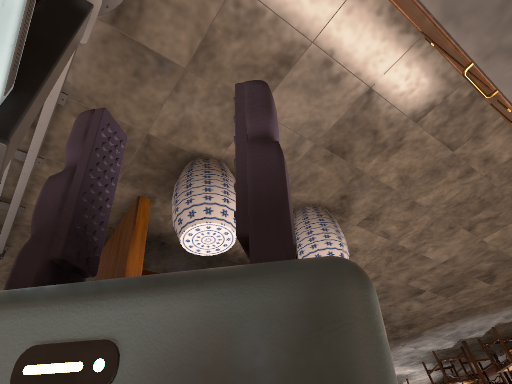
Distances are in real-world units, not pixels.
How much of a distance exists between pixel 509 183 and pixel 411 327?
2523 mm

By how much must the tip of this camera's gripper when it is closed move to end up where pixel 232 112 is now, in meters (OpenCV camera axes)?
(-0.107, -0.352, 1.495)

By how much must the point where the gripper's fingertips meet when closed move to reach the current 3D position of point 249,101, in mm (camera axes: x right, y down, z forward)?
(4, 3, -13)

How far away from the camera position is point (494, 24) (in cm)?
55.7

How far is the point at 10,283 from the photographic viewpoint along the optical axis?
0.082 m

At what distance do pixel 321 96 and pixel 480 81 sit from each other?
0.705 m

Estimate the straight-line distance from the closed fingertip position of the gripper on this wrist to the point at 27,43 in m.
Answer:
0.809

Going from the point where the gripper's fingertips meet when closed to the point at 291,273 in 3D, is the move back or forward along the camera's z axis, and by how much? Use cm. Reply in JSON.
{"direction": "back", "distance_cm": 5.7}

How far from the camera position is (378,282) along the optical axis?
3113 mm

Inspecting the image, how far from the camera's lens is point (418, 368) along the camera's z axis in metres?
5.607

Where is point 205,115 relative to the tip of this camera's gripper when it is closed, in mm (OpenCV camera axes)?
(-236, -336, 1489)

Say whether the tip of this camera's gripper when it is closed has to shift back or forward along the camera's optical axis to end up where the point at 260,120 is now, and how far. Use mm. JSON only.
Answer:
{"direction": "back", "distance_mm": 18}

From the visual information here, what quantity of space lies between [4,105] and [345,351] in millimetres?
707

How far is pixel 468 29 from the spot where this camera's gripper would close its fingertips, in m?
0.619

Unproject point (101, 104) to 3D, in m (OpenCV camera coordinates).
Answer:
(-0.692, -0.392, 1.497)

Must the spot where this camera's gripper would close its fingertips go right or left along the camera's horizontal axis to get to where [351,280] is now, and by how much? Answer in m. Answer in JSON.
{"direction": "right", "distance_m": 0.022}

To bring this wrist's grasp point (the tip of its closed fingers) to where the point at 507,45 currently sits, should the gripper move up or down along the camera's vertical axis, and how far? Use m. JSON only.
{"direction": "up", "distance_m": 0.226}

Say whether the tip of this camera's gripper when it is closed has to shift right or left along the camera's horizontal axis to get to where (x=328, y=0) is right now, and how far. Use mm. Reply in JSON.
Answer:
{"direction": "right", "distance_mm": 288}

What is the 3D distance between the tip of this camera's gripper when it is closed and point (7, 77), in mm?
589

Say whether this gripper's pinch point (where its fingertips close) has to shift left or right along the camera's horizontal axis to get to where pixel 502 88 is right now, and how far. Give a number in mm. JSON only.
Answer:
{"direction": "right", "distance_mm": 487}
